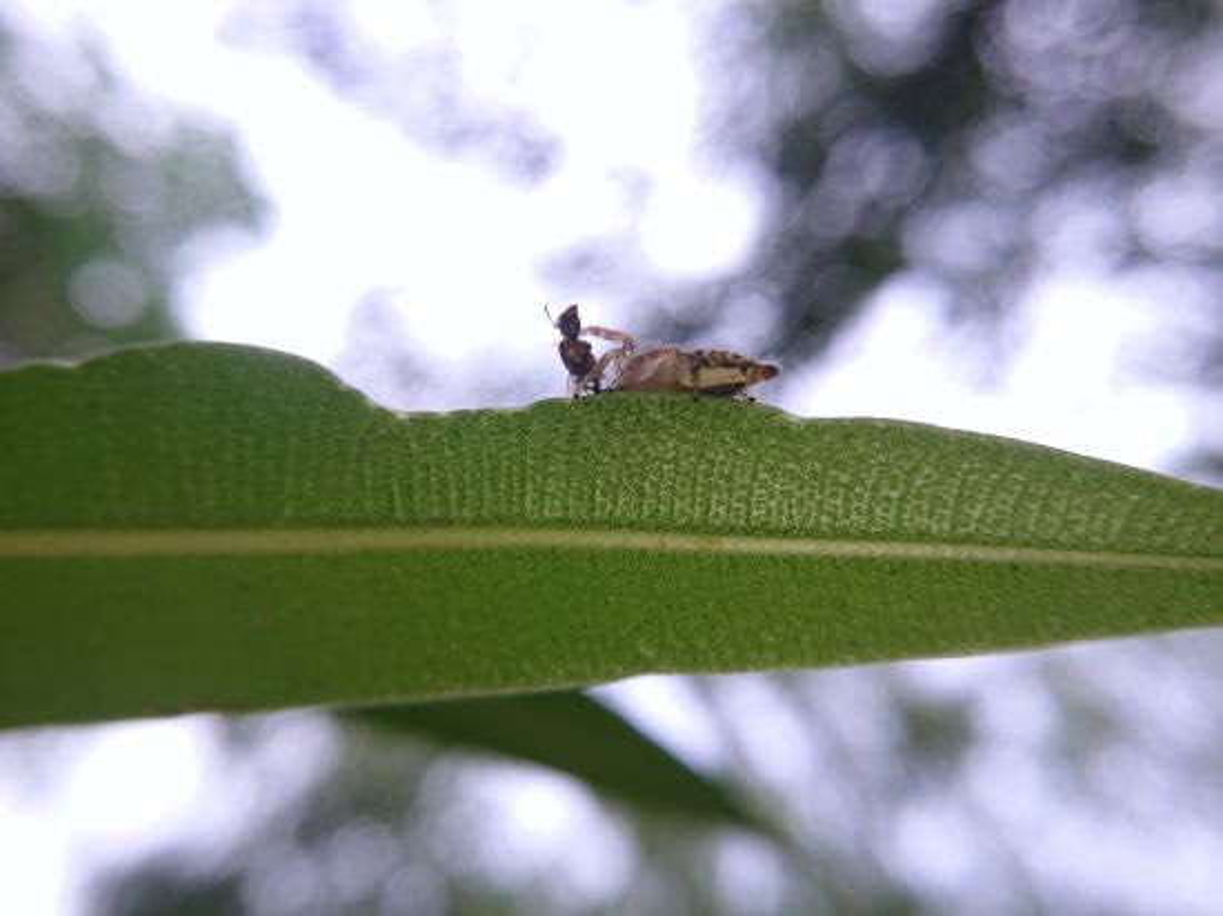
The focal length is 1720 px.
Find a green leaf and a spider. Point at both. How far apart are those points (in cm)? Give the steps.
Green leaf: at (572, 750), depth ≈ 9.1 cm
Spider: at (650, 365), depth ≈ 8.0 cm
Offset across the image ≈ 2.0 cm
Depth offset = 9.1 - 8.0 = 1.1 cm
Distance = sqrt(offset across the image^2 + depth offset^2) = sqrt(2.0^2 + 1.1^2) = 2.3 cm
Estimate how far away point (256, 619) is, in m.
0.07
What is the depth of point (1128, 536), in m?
0.07
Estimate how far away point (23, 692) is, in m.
0.07
